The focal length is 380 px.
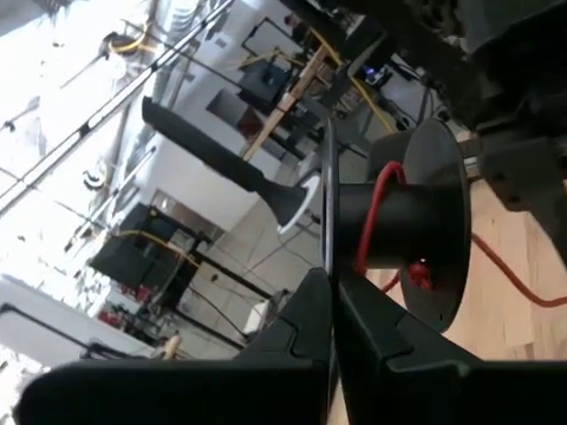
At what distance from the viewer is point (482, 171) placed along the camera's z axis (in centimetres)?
17.1

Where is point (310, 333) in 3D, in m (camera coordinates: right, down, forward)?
(0.005, 0.021, 0.065)

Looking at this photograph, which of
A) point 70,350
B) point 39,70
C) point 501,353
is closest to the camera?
point 501,353

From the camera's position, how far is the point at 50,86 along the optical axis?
3724 mm

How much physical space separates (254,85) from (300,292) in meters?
4.172

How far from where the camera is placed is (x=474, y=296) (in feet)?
1.663

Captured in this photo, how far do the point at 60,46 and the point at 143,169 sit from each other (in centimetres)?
148.4

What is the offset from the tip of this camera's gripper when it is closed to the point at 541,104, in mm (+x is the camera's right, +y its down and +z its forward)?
(96, -66, 50)

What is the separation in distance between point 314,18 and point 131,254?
2144mm

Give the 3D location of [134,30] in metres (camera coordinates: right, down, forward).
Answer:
(-1.555, -1.903, 4.048)

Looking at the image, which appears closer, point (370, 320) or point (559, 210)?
point (370, 320)

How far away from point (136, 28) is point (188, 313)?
2991mm

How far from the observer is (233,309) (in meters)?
3.494

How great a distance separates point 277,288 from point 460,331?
3.152 meters

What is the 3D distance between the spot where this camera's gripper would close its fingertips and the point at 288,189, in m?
2.083

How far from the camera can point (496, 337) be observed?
441 millimetres

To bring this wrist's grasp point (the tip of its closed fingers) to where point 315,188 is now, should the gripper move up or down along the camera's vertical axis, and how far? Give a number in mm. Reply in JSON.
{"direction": "up", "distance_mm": 151}

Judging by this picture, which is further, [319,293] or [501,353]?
[501,353]

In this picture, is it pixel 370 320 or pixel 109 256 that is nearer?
pixel 370 320

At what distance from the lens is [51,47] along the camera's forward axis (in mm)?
3367

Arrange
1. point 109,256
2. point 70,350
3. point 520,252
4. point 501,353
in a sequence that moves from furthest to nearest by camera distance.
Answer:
point 70,350, point 109,256, point 520,252, point 501,353

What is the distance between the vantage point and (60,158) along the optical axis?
3.620m

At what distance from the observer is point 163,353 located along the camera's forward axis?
2.368 m

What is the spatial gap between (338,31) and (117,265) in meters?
2.198

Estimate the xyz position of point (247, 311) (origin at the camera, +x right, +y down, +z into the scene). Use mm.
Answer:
(-319, 882, 3428)

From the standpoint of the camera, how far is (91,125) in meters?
3.728

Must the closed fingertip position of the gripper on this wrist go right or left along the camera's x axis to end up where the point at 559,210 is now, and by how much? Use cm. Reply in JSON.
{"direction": "right", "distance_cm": 9.6}
